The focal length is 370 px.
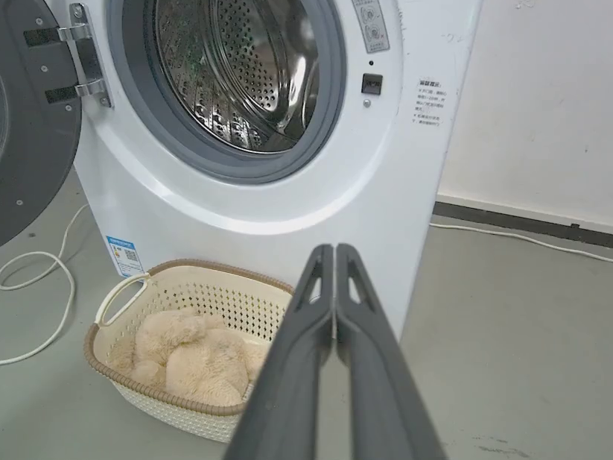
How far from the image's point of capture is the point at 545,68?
0.76m

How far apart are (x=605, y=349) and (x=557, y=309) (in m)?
0.11

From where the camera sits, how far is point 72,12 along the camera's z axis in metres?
0.50

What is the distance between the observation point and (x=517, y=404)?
588 mm

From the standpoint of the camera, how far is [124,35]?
1.634 feet

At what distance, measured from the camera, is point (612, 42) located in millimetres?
688

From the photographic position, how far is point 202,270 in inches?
25.65

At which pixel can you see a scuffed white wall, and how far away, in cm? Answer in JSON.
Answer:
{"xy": [596, 80], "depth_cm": 73.2}

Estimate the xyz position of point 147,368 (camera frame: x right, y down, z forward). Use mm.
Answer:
(-237, 206, 552)

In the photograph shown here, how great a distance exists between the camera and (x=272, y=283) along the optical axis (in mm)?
616

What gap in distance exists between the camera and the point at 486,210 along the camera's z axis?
97.8cm

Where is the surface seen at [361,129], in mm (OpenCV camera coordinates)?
(67, -122, 443)

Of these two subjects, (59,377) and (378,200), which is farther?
(59,377)

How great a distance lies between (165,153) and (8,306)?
1.732 feet

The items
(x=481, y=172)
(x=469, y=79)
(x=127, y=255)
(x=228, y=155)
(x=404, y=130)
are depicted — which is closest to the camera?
(x=404, y=130)

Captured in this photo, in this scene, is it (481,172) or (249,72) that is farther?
(481,172)

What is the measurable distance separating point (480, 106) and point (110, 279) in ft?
3.08

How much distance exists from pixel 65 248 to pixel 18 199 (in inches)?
18.34
